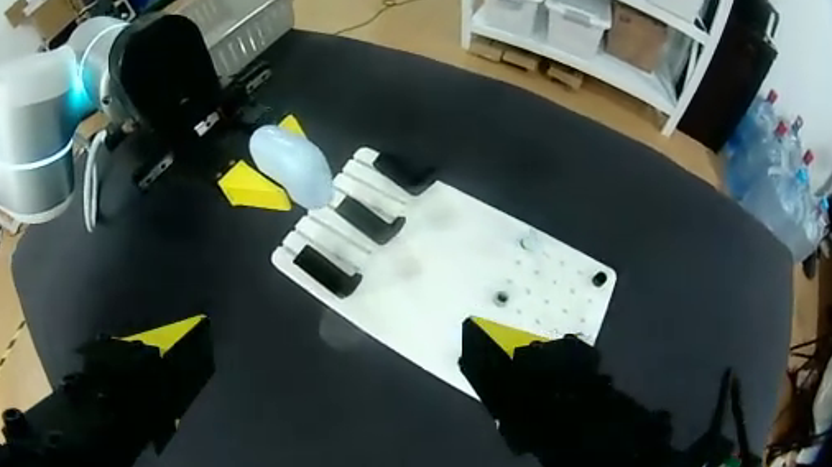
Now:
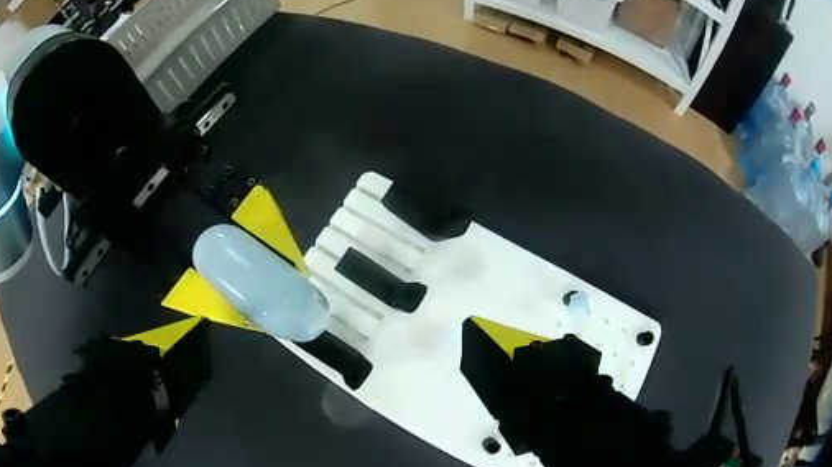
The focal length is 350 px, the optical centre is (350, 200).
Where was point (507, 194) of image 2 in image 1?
[475, 166]
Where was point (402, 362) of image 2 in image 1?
[387, 287]
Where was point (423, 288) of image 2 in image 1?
[402, 221]
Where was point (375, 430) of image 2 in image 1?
[367, 351]
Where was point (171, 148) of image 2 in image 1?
[227, 98]
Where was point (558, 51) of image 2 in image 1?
[549, 78]
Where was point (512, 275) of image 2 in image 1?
[478, 223]
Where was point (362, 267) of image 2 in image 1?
[356, 210]
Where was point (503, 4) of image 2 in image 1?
[498, 33]
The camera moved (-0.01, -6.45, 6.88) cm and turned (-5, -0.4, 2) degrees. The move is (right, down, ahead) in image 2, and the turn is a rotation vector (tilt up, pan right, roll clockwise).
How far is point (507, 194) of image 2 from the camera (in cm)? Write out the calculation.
In image 1: (475, 166)
Lens distortion: too large to triangulate
Depth by eye ≈ 26.7 cm
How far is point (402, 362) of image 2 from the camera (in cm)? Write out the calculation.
In image 1: (387, 287)
Lens distortion: too large to triangulate
Depth by eye ≈ 22.3 cm
